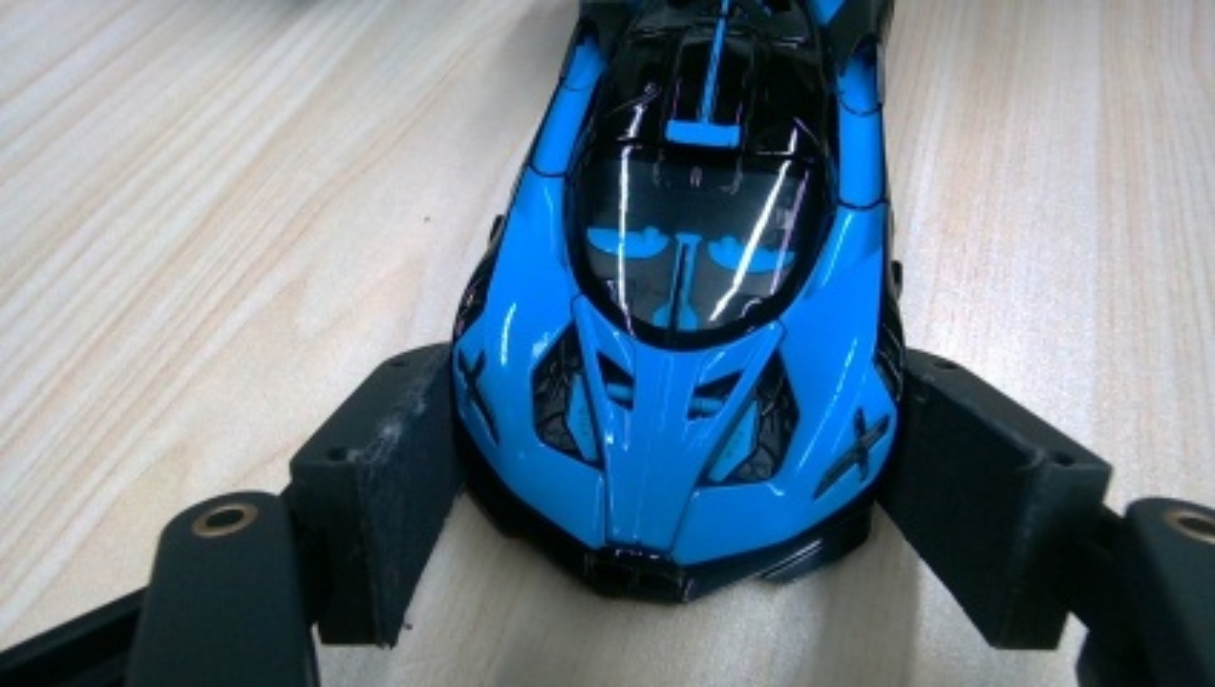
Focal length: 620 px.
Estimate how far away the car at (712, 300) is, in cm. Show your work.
True span ≈ 6.0 cm
Edge pixels: (462, 300), (895, 300)
Span in the image = 895 − 462 = 433 px
Distance from the camera = focal length × true span ÷ span in the image = 620 × 6.0 ÷ 433 = 8.6 cm
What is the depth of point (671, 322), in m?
0.081
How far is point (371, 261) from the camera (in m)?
0.131
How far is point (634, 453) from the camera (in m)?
0.077
